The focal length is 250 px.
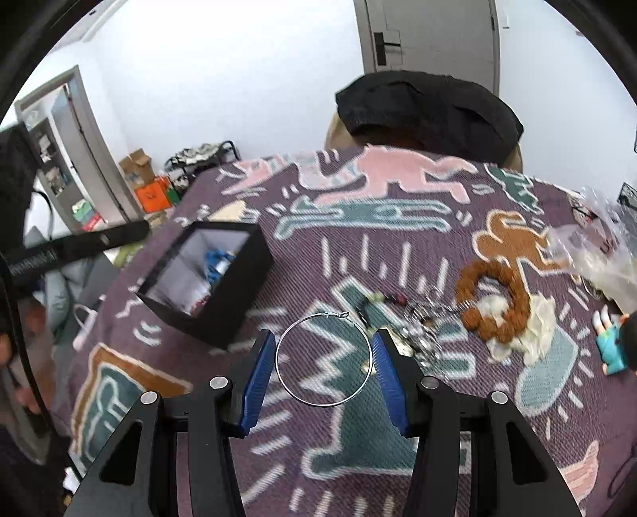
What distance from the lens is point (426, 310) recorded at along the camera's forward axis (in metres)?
0.209

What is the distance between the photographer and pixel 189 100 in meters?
1.336

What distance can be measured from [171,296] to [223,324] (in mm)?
101

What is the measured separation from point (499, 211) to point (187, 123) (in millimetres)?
2149

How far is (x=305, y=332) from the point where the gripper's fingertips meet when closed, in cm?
8.8

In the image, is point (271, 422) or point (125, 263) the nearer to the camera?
point (271, 422)

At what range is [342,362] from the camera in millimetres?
191

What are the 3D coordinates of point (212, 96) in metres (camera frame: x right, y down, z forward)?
(-0.808, -1.310, 1.319)

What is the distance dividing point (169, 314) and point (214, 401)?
0.174 meters

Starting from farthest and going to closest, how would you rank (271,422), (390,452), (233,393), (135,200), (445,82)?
1. (135,200)
2. (445,82)
3. (271,422)
4. (390,452)
5. (233,393)

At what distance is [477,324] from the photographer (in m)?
0.176

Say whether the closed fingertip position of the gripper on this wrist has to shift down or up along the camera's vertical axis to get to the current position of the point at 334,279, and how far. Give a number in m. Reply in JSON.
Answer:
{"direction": "up", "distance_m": 0.030}

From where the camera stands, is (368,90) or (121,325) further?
(368,90)

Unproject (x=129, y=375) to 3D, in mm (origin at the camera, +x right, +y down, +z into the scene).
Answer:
(-219, 116, 197)

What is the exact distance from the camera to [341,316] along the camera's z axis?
0.219 meters

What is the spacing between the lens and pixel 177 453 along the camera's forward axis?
0.143 meters

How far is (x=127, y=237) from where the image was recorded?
129mm

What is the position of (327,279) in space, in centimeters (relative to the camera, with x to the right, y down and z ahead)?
(0.5, 0.6, 25.0)

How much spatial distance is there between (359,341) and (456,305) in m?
0.098

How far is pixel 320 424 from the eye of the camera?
0.522 ft

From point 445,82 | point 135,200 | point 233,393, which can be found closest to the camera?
point 233,393

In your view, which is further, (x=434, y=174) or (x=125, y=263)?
(x=125, y=263)

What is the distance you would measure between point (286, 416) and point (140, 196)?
2762mm

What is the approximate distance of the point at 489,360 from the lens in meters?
0.165

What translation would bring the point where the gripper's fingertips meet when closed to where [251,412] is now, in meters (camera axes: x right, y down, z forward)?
(-0.023, 0.007, -0.063)

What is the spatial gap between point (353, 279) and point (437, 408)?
0.614ft

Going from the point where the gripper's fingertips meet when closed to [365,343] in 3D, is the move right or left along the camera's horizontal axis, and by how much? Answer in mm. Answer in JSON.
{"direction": "right", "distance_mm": 35}
